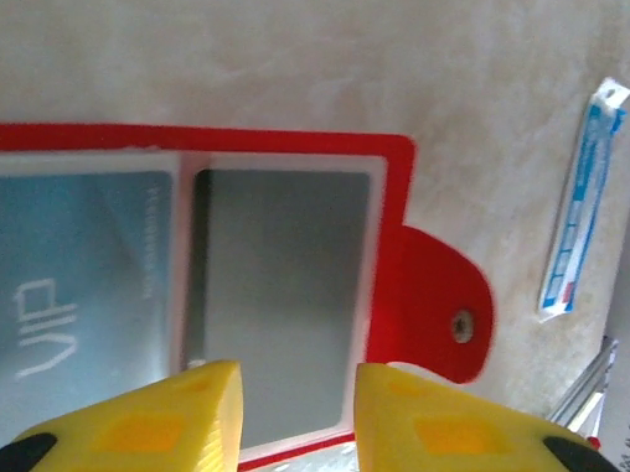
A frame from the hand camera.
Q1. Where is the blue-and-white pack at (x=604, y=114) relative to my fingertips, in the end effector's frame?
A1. Move the gripper 239 millimetres to the right, 27 millimetres down and 303 millimetres forward.

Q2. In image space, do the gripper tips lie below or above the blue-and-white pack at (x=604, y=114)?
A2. The gripper tips appear below the blue-and-white pack at (x=604, y=114) in the image.

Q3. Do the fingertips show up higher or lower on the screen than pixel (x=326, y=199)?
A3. In the photo, the fingertips appear lower than pixel (x=326, y=199).

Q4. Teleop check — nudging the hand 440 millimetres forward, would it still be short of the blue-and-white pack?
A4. no

